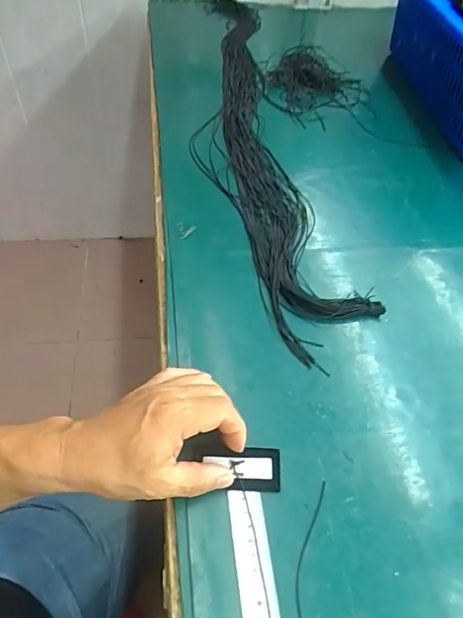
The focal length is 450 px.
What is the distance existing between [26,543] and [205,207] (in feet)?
1.41

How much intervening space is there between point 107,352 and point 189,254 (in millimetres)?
906

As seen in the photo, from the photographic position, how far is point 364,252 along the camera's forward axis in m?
0.54

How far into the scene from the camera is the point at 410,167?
657mm

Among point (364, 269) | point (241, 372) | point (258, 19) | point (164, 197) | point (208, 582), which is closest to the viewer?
point (208, 582)

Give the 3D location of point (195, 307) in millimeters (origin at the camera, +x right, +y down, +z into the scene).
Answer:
(-38, -2, 475)

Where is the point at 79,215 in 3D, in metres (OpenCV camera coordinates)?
(-0.503, -0.308, 1.487)

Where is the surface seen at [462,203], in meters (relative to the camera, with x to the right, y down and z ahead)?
(0.316, -0.145, 0.621)

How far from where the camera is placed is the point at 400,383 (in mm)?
437

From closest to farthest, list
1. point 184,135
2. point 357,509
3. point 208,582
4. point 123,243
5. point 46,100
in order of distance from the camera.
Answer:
point 208,582 → point 357,509 → point 184,135 → point 46,100 → point 123,243

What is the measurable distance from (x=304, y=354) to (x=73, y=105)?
1079 mm

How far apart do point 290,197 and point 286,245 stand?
0.09m

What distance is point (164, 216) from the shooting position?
1.831 ft

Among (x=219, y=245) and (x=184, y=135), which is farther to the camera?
(x=184, y=135)

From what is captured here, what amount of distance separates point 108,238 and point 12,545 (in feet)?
4.03

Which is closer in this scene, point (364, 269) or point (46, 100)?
point (364, 269)

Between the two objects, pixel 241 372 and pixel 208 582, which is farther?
pixel 241 372

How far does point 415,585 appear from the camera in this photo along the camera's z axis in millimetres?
332

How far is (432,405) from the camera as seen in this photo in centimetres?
42.4

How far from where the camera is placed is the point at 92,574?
19.46 inches

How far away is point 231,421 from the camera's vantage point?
341 millimetres

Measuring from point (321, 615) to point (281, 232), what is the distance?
0.38 metres

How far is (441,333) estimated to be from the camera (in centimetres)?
47.9
